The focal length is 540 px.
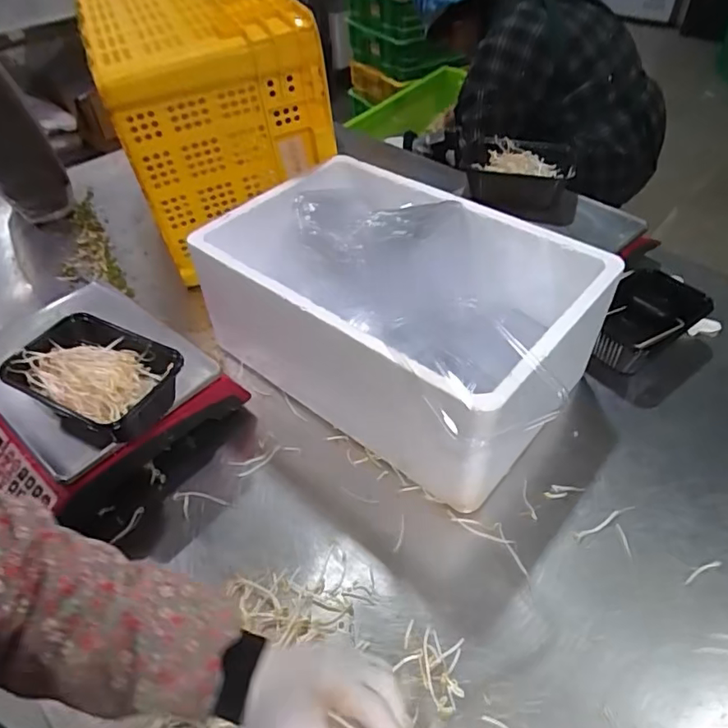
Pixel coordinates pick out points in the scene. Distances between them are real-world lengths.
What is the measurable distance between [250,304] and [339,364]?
0.506ft

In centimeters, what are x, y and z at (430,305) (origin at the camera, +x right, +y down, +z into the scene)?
(9.8, -8.6, 79.6)

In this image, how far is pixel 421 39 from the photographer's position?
5.286ft

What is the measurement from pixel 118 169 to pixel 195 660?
1184 mm

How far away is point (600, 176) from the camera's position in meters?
1.31

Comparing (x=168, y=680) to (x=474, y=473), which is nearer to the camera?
(x=168, y=680)

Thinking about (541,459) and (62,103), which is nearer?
(541,459)

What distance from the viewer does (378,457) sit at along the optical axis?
69.8 cm

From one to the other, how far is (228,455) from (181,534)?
11.4cm

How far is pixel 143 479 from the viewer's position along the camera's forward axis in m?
0.69

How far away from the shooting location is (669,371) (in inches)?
31.38

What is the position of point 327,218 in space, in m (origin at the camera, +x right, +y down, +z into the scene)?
(-0.057, -0.226, 0.846)

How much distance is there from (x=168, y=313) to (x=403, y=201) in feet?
1.45

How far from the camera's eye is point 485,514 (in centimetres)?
64.0

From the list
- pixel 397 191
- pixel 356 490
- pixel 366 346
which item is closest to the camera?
pixel 366 346

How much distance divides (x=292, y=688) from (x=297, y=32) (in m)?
0.78

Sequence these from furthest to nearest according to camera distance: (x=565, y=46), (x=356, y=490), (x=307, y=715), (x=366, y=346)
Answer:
1. (x=565, y=46)
2. (x=356, y=490)
3. (x=366, y=346)
4. (x=307, y=715)

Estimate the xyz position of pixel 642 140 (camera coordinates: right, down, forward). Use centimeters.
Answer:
(70.7, -56.7, 137.9)

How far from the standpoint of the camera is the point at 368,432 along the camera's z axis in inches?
27.62

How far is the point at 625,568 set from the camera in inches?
23.52

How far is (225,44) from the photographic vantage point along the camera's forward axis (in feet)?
2.37

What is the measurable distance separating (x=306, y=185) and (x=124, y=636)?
65.6 centimetres

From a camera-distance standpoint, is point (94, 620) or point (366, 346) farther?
point (366, 346)
